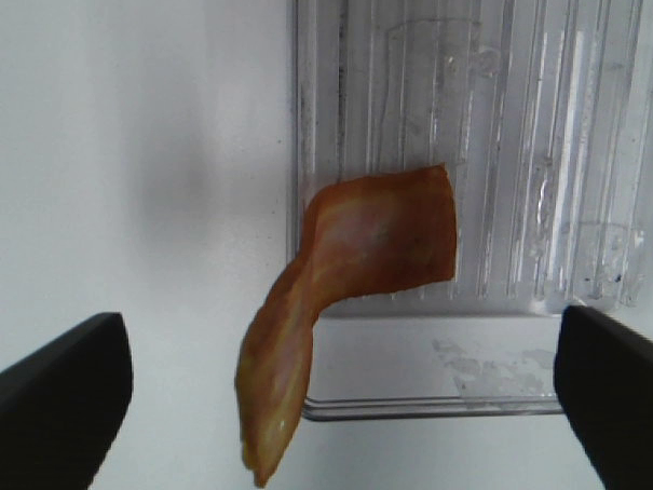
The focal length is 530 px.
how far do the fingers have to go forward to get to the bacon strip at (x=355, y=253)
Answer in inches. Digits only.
2.6
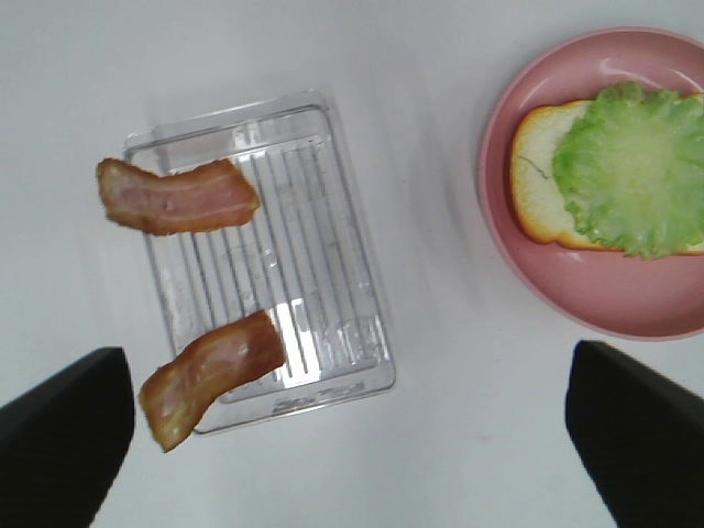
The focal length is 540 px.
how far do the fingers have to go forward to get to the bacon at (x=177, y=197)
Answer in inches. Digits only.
10.5
